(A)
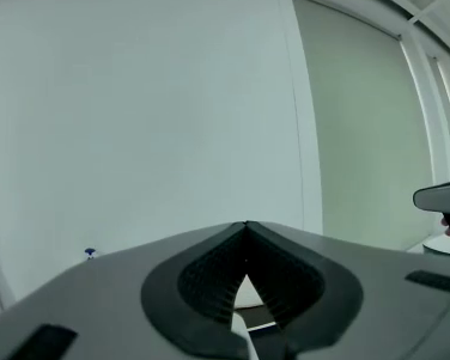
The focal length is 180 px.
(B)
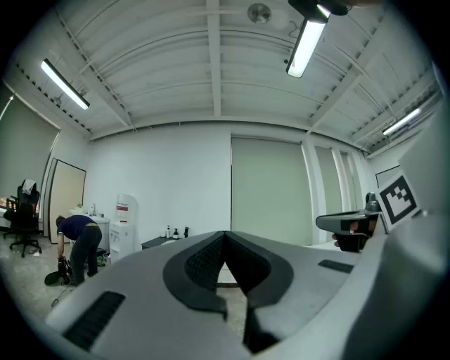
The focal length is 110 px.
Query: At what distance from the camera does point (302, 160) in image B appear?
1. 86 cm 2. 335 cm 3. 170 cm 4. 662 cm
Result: 3
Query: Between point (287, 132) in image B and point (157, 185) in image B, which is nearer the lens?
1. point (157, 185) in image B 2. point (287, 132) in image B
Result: 1
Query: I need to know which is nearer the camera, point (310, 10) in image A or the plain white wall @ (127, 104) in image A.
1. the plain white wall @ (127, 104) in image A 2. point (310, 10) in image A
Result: 1
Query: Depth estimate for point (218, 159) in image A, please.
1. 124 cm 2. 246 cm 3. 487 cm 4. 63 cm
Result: 4
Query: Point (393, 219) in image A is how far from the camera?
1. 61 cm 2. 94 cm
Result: 2
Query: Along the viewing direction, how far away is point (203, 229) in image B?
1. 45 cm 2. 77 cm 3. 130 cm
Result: 3
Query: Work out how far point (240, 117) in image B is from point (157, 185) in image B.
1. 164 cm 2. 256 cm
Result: 1
